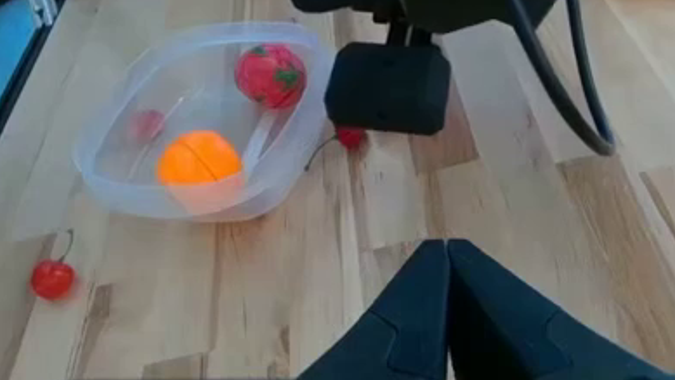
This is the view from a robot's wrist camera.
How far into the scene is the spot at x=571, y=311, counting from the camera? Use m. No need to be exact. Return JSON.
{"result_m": 0.29}
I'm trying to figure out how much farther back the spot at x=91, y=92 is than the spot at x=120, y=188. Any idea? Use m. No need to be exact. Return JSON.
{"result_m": 0.16}
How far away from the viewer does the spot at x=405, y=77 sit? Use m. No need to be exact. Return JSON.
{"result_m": 0.27}
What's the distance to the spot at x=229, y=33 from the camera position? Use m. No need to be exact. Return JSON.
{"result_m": 0.44}
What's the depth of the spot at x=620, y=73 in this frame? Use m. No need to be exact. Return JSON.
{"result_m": 0.38}
